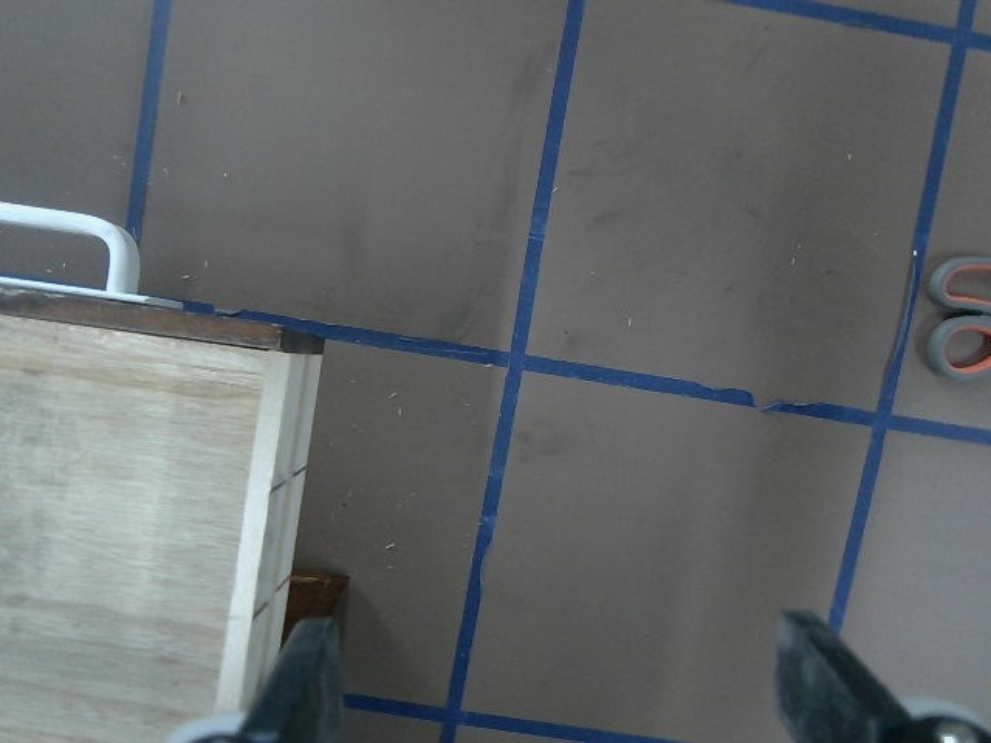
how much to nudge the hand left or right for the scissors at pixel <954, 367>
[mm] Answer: Right by 275mm
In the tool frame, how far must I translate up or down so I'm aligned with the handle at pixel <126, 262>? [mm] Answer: Up by 89mm
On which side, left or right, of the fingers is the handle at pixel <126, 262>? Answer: Left
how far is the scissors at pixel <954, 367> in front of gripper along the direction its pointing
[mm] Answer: 303mm
